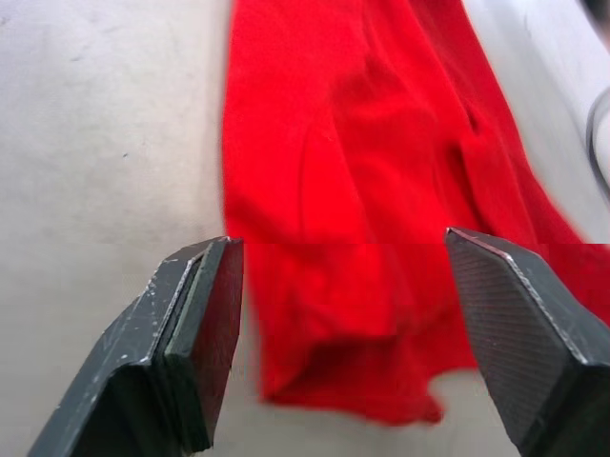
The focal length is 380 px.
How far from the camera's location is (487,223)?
200 mm

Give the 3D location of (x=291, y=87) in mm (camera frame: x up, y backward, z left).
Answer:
(54, -144, 5)

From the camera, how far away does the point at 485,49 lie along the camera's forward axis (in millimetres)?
291

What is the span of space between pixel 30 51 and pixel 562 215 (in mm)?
297

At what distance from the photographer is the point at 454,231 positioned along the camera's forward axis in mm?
97

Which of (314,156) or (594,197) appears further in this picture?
(594,197)

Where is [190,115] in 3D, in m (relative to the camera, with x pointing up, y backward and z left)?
(0.036, -0.121, 0.037)

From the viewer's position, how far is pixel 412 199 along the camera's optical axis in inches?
6.69

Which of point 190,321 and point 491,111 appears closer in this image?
point 190,321

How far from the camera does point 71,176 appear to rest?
97 millimetres

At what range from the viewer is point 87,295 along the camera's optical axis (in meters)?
0.088

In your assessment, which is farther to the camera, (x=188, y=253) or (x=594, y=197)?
(x=594, y=197)

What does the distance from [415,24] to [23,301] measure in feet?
0.798

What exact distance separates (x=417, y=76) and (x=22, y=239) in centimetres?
20.5

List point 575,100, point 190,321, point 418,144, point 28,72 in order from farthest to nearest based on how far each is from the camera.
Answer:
point 575,100, point 418,144, point 28,72, point 190,321

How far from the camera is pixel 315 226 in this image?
0.121m

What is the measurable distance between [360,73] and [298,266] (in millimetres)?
112

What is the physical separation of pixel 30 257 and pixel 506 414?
0.351ft

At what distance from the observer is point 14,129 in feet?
0.309

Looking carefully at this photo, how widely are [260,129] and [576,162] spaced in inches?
12.43

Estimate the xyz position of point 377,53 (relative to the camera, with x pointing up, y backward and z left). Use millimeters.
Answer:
(91, -197, -38)

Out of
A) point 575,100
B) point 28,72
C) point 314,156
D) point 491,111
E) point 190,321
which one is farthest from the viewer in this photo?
point 575,100

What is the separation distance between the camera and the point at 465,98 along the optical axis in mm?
237
